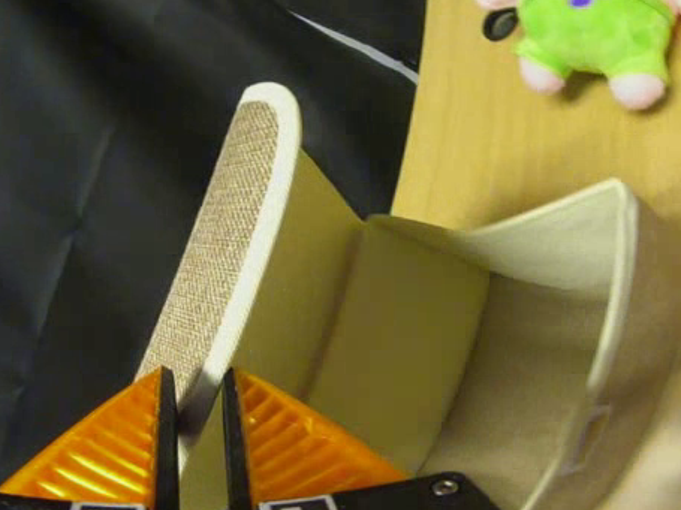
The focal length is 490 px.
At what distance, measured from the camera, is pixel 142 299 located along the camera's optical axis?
2.790ft

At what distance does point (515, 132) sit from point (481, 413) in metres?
0.325

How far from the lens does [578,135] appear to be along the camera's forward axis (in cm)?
43.1

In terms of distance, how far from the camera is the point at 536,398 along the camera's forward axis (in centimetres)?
38.5

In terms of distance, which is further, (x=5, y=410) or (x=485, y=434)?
(x=5, y=410)

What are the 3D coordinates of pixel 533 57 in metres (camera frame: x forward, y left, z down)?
(0.380, -0.183, -0.182)

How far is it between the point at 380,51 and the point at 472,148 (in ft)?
2.317

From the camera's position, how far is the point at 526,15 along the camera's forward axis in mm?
368

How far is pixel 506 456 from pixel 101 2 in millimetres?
1085

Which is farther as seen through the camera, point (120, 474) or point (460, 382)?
point (460, 382)

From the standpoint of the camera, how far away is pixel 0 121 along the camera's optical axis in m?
0.700

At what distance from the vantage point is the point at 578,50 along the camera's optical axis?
1.117 feet

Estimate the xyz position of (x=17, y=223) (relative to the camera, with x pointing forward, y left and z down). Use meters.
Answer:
(0.732, 0.565, -0.045)

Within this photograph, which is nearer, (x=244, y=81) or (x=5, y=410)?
(x=5, y=410)

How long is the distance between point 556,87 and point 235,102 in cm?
71.9

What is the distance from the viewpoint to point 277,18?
0.957m

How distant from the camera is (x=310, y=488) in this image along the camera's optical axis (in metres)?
0.091

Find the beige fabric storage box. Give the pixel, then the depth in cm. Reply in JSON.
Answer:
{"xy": [567, 310], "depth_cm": 39.1}
